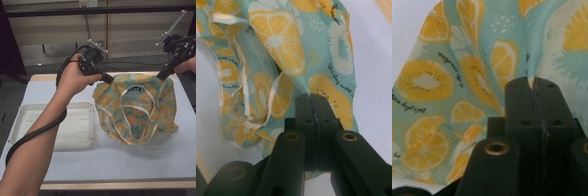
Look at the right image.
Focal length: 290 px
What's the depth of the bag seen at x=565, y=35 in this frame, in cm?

11.4 cm

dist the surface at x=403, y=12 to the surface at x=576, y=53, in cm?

35.1 cm

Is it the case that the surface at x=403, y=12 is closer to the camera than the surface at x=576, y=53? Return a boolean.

false

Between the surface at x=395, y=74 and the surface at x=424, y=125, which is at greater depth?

the surface at x=395, y=74

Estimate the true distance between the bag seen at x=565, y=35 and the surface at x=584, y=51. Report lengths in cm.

1.1 cm

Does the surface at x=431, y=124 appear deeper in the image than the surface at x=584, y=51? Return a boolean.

true

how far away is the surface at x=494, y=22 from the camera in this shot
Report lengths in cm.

15.9 cm

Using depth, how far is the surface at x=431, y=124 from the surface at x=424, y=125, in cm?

0.6 cm

